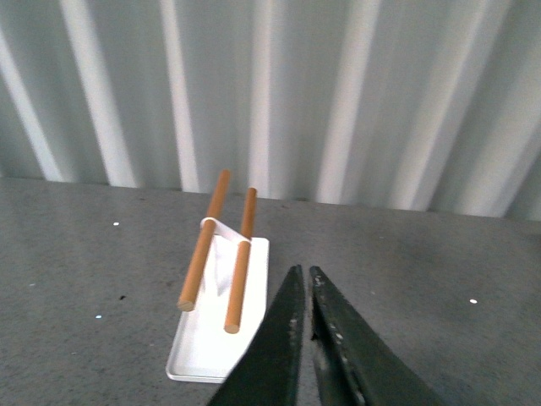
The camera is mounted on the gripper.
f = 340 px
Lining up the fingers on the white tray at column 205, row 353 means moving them 8cm left and 28cm down.
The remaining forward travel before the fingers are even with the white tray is 18cm.
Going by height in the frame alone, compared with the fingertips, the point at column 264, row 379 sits lower.
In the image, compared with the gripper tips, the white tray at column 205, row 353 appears lower.
